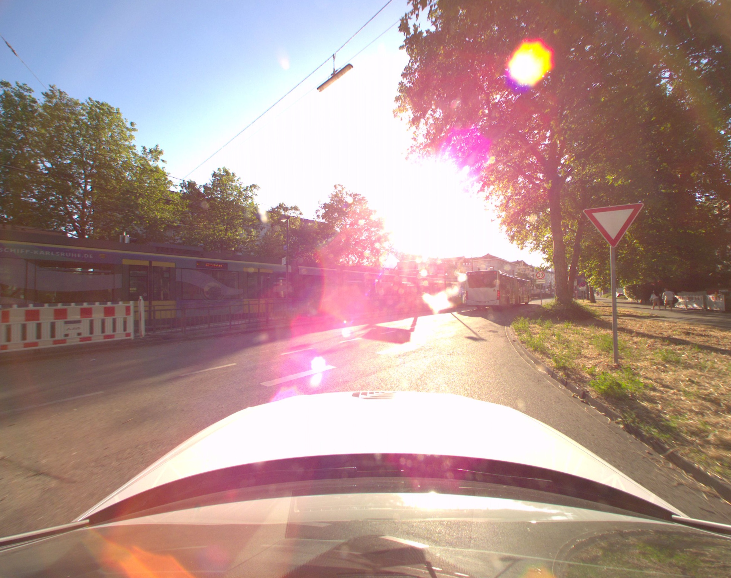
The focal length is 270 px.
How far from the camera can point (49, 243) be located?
8.24 m

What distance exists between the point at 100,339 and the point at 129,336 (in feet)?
1.76

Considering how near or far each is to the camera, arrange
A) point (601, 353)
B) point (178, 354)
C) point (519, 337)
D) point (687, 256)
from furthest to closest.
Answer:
1. point (687, 256)
2. point (519, 337)
3. point (178, 354)
4. point (601, 353)

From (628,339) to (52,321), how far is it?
14.5 m

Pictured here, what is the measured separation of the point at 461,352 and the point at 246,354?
5.22m

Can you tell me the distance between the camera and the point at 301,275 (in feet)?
50.0

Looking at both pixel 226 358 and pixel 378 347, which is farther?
pixel 378 347

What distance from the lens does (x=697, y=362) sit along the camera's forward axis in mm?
4768

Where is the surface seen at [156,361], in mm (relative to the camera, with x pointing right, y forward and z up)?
(-4644, 5946, -1595)

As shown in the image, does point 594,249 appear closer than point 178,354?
No

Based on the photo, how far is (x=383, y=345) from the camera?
7.54 metres

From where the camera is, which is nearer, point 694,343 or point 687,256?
point 694,343

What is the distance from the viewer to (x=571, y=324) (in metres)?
10.3

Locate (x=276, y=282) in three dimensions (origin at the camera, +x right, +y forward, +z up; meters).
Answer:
(-4.81, 14.03, 0.26)

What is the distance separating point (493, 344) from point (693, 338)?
5007 mm

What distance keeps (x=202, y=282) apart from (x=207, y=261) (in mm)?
907

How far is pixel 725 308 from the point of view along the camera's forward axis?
1800 centimetres

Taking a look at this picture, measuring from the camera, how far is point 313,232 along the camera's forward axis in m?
38.6

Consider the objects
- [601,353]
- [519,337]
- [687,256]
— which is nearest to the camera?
[601,353]

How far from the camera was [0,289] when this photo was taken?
7.38 m

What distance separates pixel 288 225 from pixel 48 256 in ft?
24.0

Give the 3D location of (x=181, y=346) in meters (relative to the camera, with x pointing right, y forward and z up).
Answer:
(-5.21, 7.53, -1.60)

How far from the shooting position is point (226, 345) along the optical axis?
7.65m
